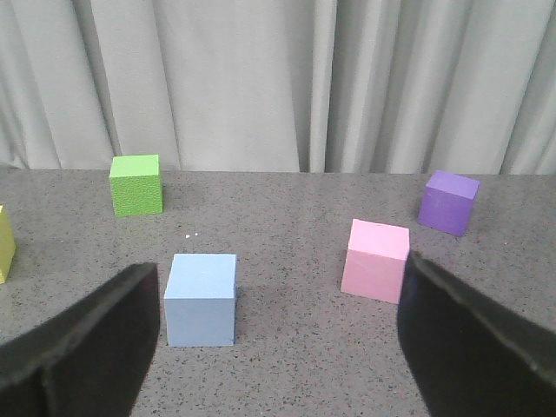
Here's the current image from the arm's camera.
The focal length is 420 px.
Input: I'd like the distance from the camera to point 402,29.
Output: That's 25.7 in.
Input: Identify whichever of point 358,173 and point 49,334 lies farther from the camera.
Output: That would be point 358,173.
Input: What's the depth of point 376,122 in this frame?
Output: It's 28.2 in away.
Input: Work out how far point 501,366 is from the camera's viewpoint.
Output: Somewhere near 2.8 in.
